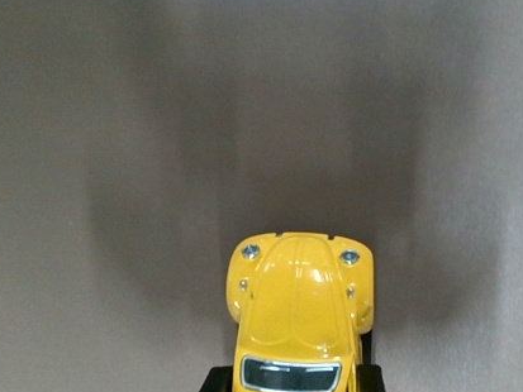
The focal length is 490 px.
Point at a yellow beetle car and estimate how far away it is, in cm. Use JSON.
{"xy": [298, 285], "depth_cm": 13.8}
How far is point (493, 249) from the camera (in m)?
0.164
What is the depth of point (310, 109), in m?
0.163
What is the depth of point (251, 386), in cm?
13.0
